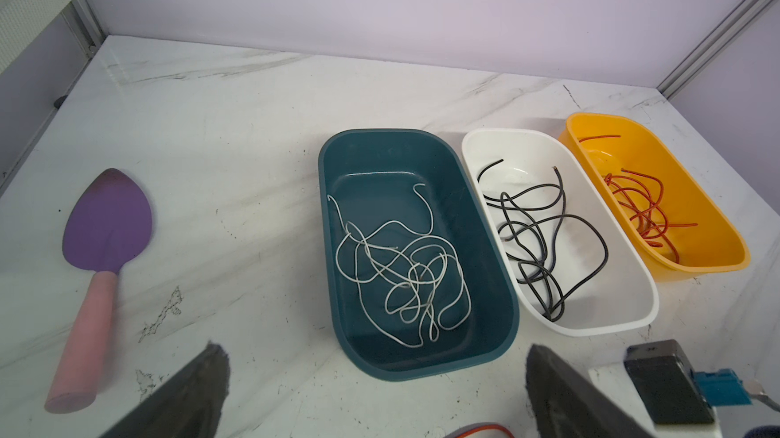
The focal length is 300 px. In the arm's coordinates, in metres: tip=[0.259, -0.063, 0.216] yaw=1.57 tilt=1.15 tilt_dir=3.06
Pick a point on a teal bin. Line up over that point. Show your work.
Teal bin: pixel (377, 152)
Going straight down, the gripper lands at: (336, 419)
Offset right in the image ~ 0.028 m
Offset up in the image ~ 0.252 m
Image right, in the arm's axes = (cos(yaw), sin(yaw)) = (cos(1.57), sin(1.57)) = (0.001, 1.000)
Image up, in the arm's axes = (-sin(yaw), cos(yaw)) = (-1.000, 0.001)
Move = offset right * image right + offset up * image up = 0.028 * (0.001, 1.000) + 0.252 * (-1.000, 0.001) = (-0.252, 0.028) m
Goal = tip + move = (0.259, -0.063) + (-0.252, 0.028) = (0.007, -0.035) m
Distance to move = sqrt((-0.252)**2 + 0.028**2) = 0.254 m
Lined up before moving (within 0.02 m)? 0.254 >= 0.02, so no
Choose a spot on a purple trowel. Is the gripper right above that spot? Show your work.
Purple trowel: pixel (106, 227)
Going straight down, the gripper lands at: (336, 419)
Offset right in the image ~ -0.237 m
Offset up in the image ~ 0.143 m
Image right, in the arm's axes = (cos(yaw), sin(yaw)) = (cos(1.57), sin(1.57)) = (0.001, 1.000)
Image up, in the arm's axes = (-sin(yaw), cos(yaw)) = (-1.000, 0.001)
Move = offset right * image right + offset up * image up = -0.237 * (0.001, 1.000) + 0.143 * (-1.000, 0.001) = (-0.143, -0.237) m
Goal = tip + move = (0.259, -0.063) + (-0.143, -0.237) = (0.116, -0.300) m
Distance to move = sqrt((-0.143)**2 + (-0.237)**2) = 0.277 m
Lined up (within 0.02 m)? 0.277 >= 0.02, so no
